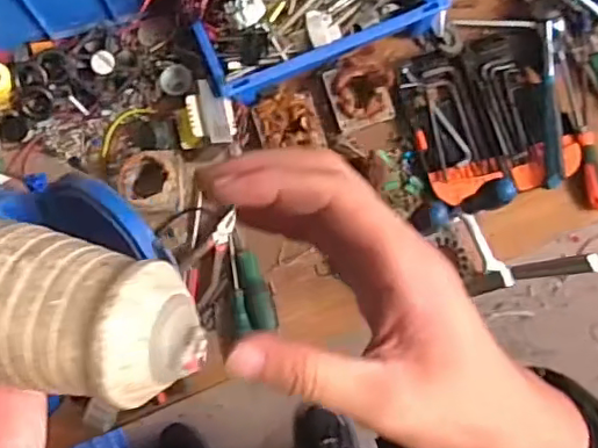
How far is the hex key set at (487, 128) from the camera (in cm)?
86.1
